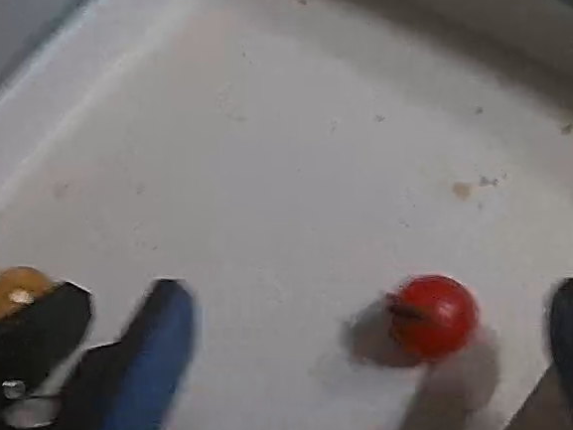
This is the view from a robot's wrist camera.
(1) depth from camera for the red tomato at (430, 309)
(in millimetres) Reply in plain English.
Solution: The distance from the camera to the red tomato at (430, 309) is 128 mm.
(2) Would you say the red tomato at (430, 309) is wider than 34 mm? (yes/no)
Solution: No.
